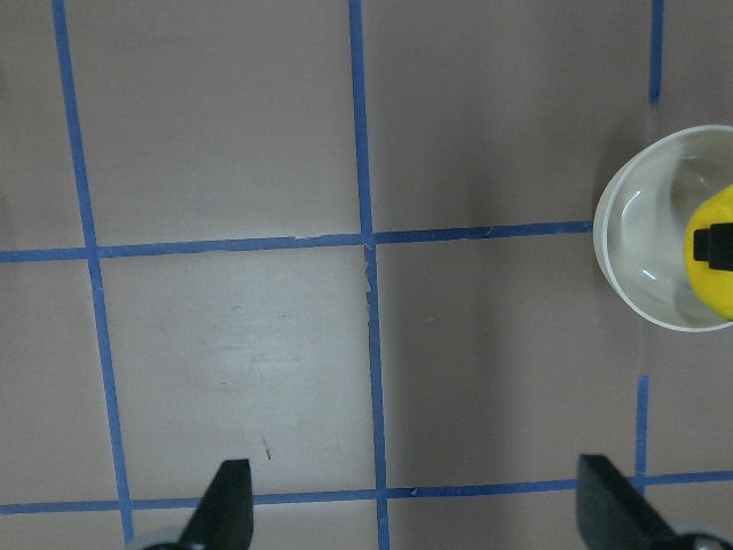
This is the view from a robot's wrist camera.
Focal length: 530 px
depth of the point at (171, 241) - 46 cm
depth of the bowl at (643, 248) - 46 cm
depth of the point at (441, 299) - 47 cm
